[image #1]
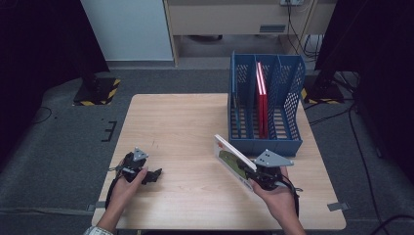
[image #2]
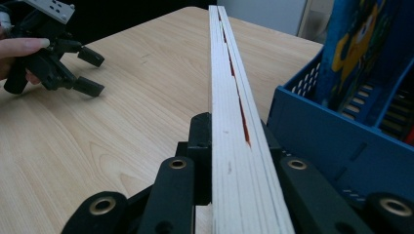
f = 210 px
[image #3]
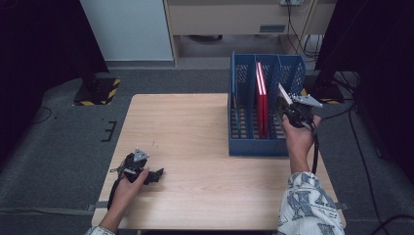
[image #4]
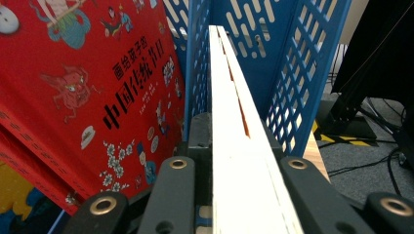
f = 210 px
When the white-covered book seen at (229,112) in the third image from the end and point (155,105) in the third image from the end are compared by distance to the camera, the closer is the white-covered book seen at (229,112) in the third image from the end.
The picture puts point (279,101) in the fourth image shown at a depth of 22 cm.
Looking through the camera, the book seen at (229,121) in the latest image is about 8 cm away.
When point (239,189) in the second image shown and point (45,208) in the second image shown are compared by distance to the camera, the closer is point (239,189) in the second image shown.
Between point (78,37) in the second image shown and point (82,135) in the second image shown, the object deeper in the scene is point (78,37) in the second image shown.
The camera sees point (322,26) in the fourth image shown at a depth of 13 cm.
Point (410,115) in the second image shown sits 30 cm from the camera.
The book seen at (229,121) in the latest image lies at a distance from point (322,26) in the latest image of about 10 cm.
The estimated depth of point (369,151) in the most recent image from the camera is 109 cm.
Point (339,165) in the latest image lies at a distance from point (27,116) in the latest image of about 122 cm.
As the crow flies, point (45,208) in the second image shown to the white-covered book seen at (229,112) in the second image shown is 24 cm.
